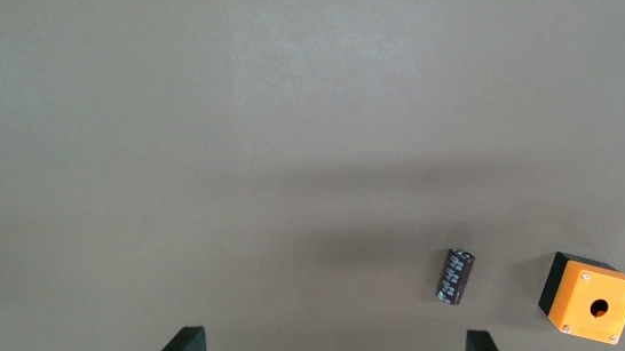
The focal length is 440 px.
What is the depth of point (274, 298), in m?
0.551
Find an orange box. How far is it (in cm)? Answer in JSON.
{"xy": [590, 300], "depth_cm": 49.6}
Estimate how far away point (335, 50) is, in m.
0.498
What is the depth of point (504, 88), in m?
0.509
